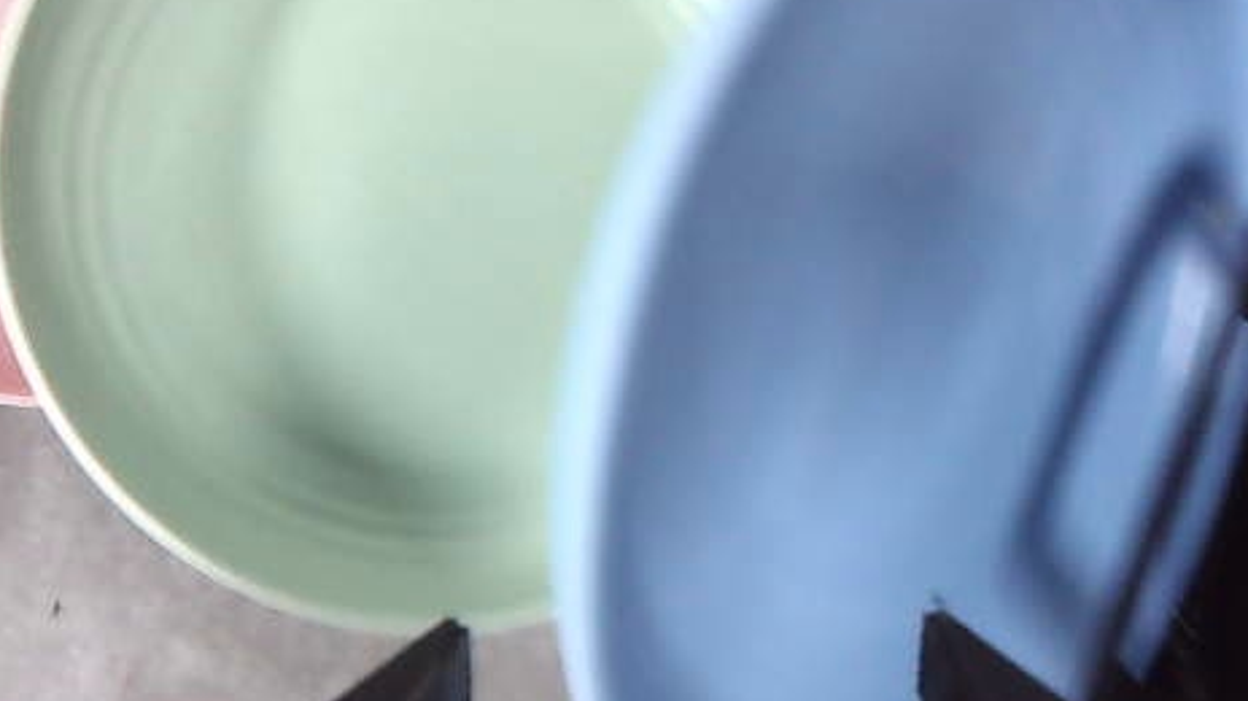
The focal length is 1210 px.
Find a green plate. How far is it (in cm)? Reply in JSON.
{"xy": [316, 184], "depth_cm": 29.6}
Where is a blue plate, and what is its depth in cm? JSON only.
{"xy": [936, 370], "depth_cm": 23.9}
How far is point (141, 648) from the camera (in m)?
0.405
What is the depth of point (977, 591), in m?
0.253
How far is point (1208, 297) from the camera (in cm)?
24.4
